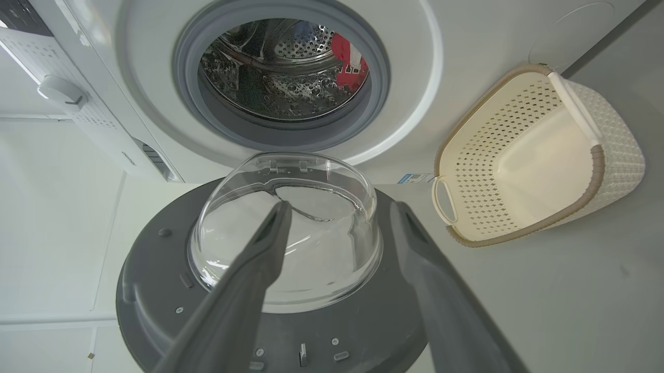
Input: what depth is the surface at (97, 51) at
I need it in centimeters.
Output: 28.6 cm.
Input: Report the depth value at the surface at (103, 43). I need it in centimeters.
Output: 27.6 cm.
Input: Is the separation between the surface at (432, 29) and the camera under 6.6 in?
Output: No.
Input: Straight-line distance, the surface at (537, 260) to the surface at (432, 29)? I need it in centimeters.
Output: 45.2 cm.
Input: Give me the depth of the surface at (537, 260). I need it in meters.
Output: 0.465 m.
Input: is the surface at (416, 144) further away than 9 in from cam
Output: Yes.
